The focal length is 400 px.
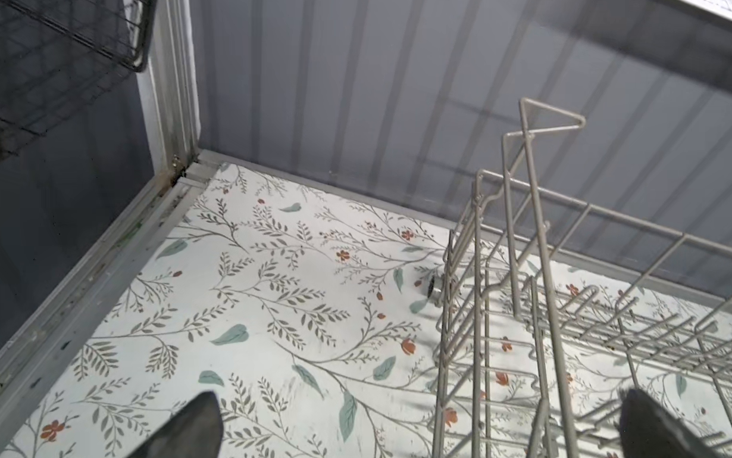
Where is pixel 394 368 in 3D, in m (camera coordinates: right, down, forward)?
(0.032, 0.130, 0.420)

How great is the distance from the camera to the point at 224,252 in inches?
18.53

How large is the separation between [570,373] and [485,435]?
0.453 feet

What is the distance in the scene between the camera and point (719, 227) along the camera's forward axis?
503mm

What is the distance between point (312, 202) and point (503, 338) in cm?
28.6

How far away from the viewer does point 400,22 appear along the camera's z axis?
1.377 feet

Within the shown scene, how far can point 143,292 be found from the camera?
0.430m

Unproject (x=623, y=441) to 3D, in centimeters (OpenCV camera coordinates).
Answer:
(6.0, 4.6, 9.1)

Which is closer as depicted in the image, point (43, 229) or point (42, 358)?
point (42, 358)

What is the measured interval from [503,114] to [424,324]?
0.252 meters

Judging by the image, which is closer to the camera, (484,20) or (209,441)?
(209,441)

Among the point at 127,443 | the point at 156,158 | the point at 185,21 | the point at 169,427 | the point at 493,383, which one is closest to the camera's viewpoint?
the point at 169,427

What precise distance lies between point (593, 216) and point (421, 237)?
251 mm

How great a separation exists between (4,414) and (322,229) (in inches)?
11.72

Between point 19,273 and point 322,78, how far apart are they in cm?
33.9

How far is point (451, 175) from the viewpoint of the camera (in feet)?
1.784

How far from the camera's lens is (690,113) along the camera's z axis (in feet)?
1.339

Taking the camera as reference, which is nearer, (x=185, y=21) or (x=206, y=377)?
(x=206, y=377)

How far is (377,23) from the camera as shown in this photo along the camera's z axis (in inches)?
16.77

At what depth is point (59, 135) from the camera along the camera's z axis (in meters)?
0.403

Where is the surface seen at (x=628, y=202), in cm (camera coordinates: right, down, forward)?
(36.4, -3.3, 50.9)

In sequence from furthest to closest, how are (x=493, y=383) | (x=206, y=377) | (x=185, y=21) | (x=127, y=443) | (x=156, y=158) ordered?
1. (x=156, y=158)
2. (x=185, y=21)
3. (x=493, y=383)
4. (x=206, y=377)
5. (x=127, y=443)

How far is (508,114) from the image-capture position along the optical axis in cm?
46.2
